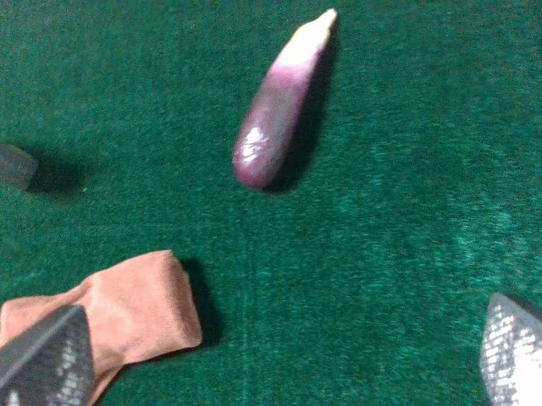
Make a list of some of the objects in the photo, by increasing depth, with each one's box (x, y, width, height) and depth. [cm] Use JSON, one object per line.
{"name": "pink cloth", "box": [0, 250, 202, 155], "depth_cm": 40.2}
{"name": "purple eggplant", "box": [232, 9, 104, 180], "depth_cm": 41.3}

